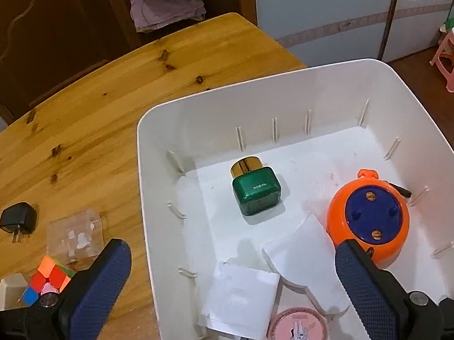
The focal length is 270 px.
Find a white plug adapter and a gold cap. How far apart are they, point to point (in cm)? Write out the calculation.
White plug adapter: pixel (243, 300), depth ≈ 19.1 cm
Gold cap: pixel (246, 166), depth ≈ 24.9 cm
Gap in the image plane ≈ 10.3 cm
Depth gap = 24.9 - 19.1 = 5.8 cm
Straight-line distance = √(gap in the image plane² + depth gap²) = √(10.3² + 5.8²) = 11.8 cm
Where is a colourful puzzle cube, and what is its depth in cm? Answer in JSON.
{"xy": [54, 277], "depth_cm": 19.3}
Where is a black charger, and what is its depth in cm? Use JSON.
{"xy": [17, 220], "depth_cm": 26.5}
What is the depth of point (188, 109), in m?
0.238
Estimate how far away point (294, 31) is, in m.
0.905
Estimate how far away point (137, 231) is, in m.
0.269
